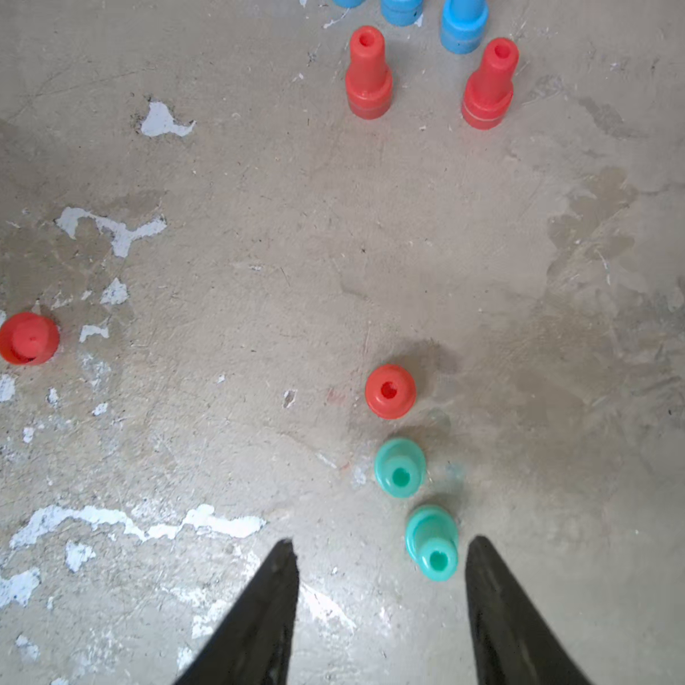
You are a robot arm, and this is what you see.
Is the loose red cap at <28, 338> on the gripper's right or left side?
left

In which direction and by how much should the end effector translate sideways to align with the short red stamp at <389, 390> in centimetres?
right: 0.3

